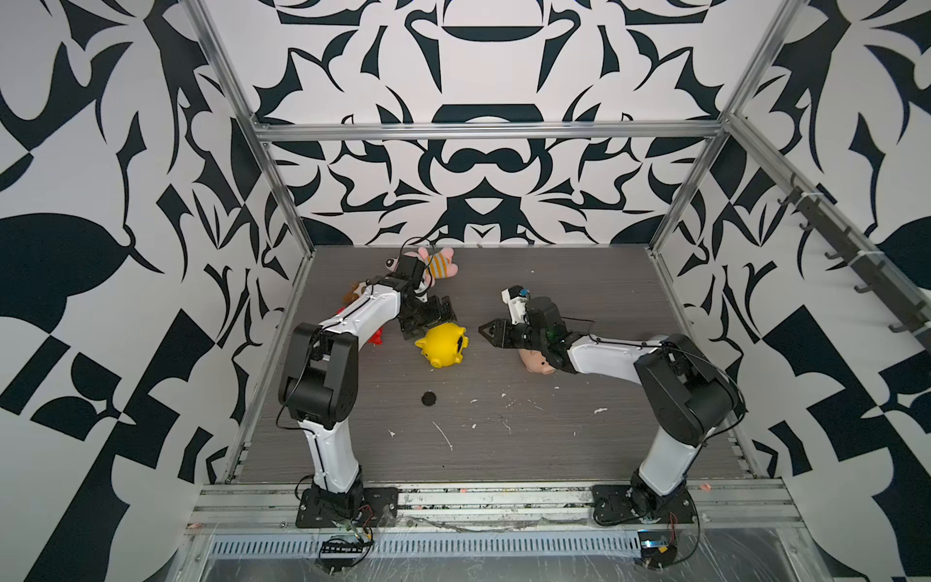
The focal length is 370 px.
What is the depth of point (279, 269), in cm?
111.4
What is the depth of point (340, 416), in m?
0.516
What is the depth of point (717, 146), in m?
0.963
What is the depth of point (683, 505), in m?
0.752
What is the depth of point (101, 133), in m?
0.562
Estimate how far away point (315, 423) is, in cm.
53.6
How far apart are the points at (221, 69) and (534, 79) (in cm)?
70.5
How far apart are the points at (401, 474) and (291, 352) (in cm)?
44.2
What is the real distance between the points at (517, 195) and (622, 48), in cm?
44.6
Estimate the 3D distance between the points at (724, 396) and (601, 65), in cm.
74.3
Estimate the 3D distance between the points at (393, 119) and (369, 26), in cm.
20.2
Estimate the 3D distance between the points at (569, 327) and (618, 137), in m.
0.562
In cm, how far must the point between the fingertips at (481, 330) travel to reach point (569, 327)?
24.0
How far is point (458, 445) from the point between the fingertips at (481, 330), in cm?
27.1
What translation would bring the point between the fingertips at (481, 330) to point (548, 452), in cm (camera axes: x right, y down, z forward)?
14.7, 26.3, -9.3
